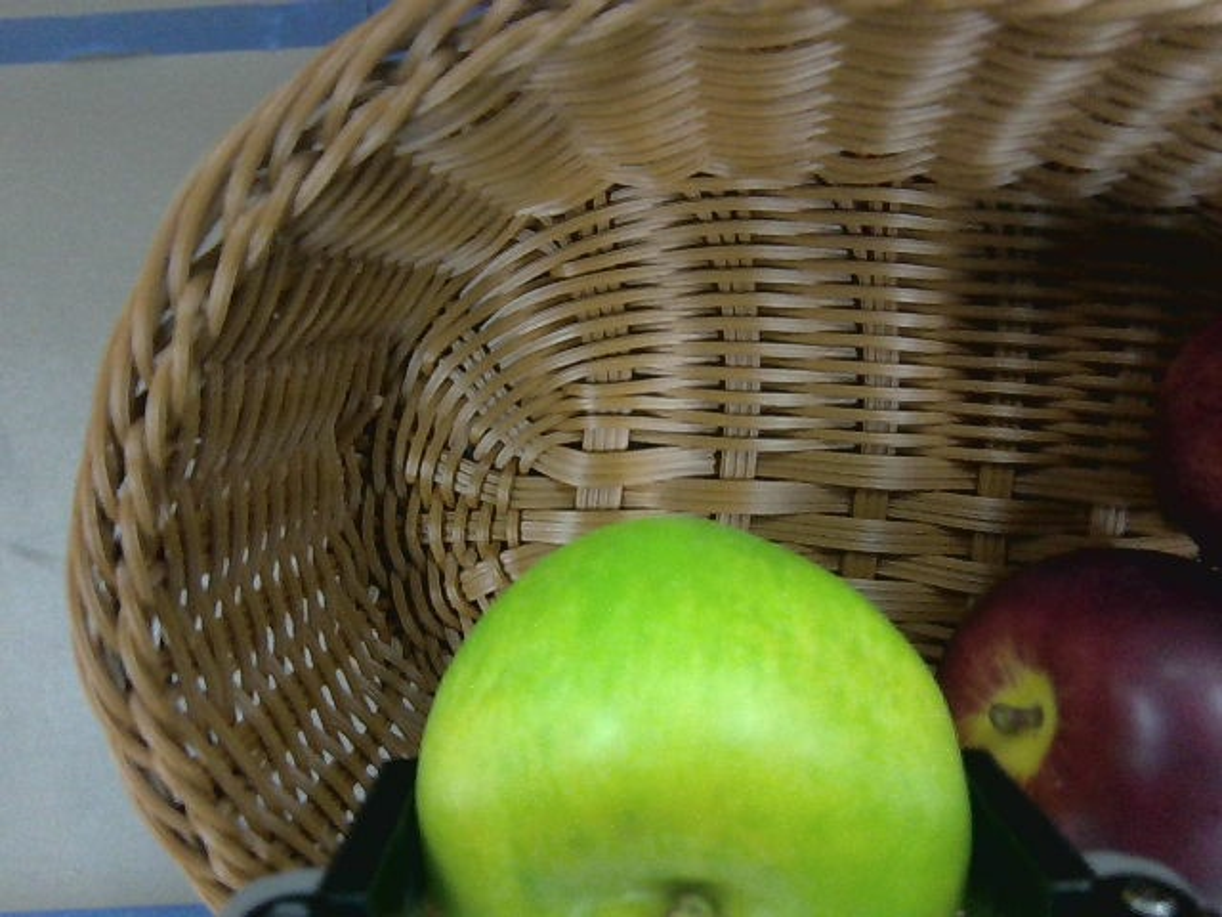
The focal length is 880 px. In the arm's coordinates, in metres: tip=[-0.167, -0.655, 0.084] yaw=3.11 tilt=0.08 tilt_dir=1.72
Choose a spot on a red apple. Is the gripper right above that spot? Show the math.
Red apple: pixel (1190, 392)
Going straight down, the gripper lands at: (659, 640)
Error right in the image ≈ 0.113 m
Error up in the image ≈ 0.066 m
Image right, in the arm's axes = (cos(yaw), sin(yaw)) = (cos(3.11), sin(3.11)) = (-1.000, 0.032)
Image up, in the arm's axes = (-sin(yaw), cos(yaw)) = (-0.032, -1.000)
Move = error right × image right + error up × image up = 0.113 × (-1.000, 0.032) + 0.066 × (-0.032, -1.000) = (-0.115, -0.062) m
New position = tip + move = (-0.167, -0.655) + (-0.115, -0.062) = (-0.282, -0.717) m
Distance to move = √((-0.115)² + (-0.062)²) = 0.131 m
Lined up (within 0.02 m)? 0.131 ≥ 0.02, so no
